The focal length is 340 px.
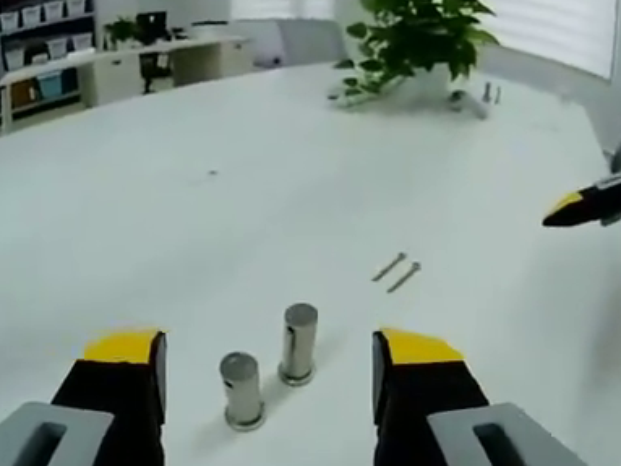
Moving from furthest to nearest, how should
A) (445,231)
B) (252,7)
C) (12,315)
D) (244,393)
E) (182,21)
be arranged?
(182,21) → (252,7) → (445,231) → (12,315) → (244,393)

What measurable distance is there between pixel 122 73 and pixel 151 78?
1.205m

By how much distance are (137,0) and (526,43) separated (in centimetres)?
511.3

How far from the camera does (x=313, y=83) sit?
3.335 feet

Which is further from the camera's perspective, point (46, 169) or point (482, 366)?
point (46, 169)

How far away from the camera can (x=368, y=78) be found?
78.4 centimetres

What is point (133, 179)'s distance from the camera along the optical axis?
44.1 centimetres

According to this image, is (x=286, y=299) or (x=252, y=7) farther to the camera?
(x=252, y=7)

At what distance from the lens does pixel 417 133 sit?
0.662 metres

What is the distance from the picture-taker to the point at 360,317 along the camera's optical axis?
0.910 ft

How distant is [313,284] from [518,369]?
0.197 metres

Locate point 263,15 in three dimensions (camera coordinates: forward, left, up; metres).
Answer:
(3.184, 0.456, 2.354)

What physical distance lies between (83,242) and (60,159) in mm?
293

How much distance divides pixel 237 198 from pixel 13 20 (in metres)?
4.927

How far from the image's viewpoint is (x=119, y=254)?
0.312 meters

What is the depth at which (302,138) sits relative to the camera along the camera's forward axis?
599 mm

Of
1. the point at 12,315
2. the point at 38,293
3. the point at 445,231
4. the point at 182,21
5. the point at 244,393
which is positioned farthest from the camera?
the point at 182,21

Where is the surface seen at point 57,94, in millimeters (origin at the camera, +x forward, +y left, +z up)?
(3351, 3309, 1740)

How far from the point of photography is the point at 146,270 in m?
0.299

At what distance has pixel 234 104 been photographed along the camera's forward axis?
2.537ft

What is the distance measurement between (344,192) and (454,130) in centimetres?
41.8

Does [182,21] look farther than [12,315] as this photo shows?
Yes

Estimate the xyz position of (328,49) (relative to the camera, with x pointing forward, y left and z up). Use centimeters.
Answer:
(138.6, -10.0, 81.2)
